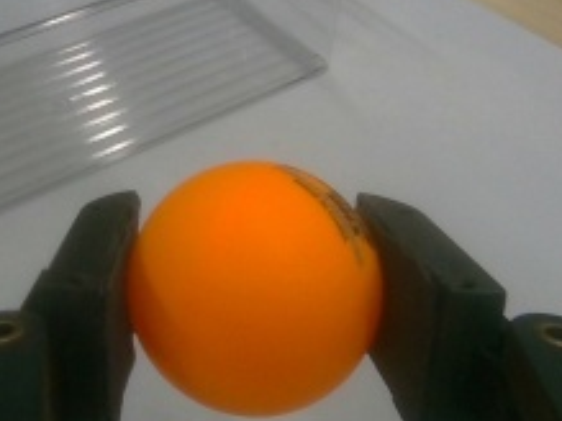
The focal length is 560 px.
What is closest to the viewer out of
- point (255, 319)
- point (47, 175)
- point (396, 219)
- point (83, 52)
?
point (255, 319)

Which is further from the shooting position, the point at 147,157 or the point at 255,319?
the point at 147,157

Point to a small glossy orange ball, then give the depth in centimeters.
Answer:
(252,283), 6.6 centimeters

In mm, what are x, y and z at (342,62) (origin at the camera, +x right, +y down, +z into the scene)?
(30, -75, 289)

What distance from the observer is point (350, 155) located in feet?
0.813

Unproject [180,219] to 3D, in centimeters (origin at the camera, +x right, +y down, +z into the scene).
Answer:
(-1.4, 0.1, 7.6)

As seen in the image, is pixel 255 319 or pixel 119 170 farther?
pixel 119 170

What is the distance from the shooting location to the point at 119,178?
22.7 centimetres

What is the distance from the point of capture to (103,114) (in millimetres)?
247

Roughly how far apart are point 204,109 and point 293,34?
0.052 metres

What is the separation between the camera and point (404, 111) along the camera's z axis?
0.269 meters

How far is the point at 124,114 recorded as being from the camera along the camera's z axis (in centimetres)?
24.8

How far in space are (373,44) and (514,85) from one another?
70 millimetres

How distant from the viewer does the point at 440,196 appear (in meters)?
0.237

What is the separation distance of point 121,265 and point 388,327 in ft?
0.129

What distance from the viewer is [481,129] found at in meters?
0.265

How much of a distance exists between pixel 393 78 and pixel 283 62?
55 mm

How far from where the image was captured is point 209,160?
238 mm
